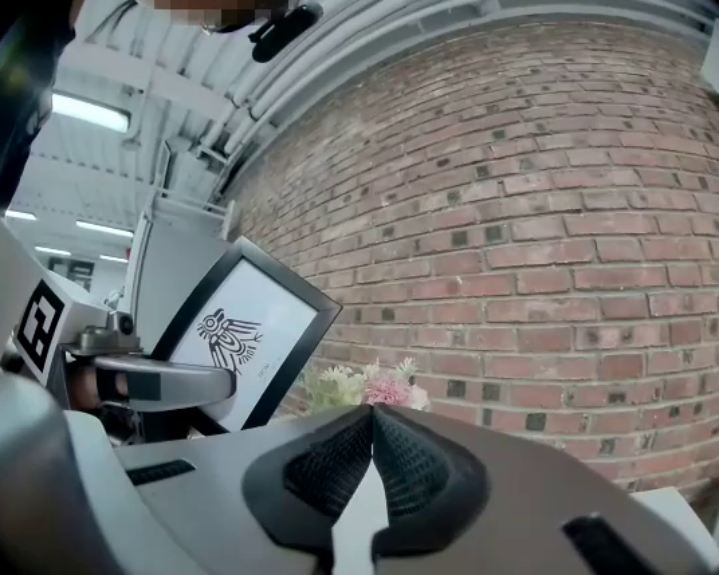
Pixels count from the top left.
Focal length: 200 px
Between the spot at pixel (260, 184) and the spot at pixel (455, 225), which is nearer the lens? -> The spot at pixel (455, 225) is nearer the lens.
How far is the spot at pixel (547, 312) from where the picture was taken (centimeters)? -> The camera is 32 cm from the spot at pixel (547, 312).
how far the spot at pixel (260, 184) from the spot at pixel (298, 341)
Answer in centimeters. -> Just about 163 cm.
Which is nearest the camera out of the spot at pixel (298, 341) and the spot at pixel (412, 204)? -> The spot at pixel (298, 341) is nearer.
If I'm looking through this camera, how far away is the spot at pixel (496, 236) (centimeters)? -> 41 cm or so.
